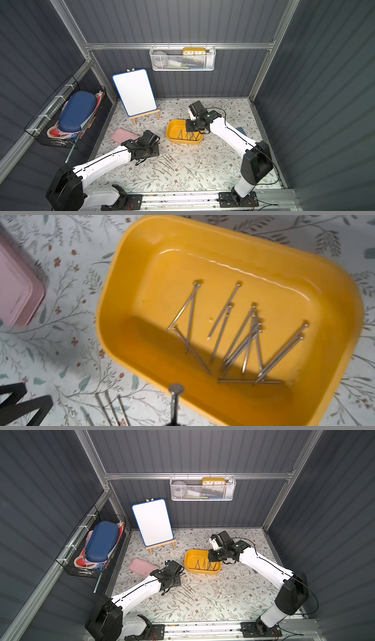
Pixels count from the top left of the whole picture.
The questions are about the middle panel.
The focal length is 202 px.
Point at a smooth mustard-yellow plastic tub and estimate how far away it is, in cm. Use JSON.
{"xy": [327, 319], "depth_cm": 21.1}
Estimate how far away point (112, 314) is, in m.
0.259
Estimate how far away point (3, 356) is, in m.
0.395
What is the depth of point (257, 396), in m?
0.241
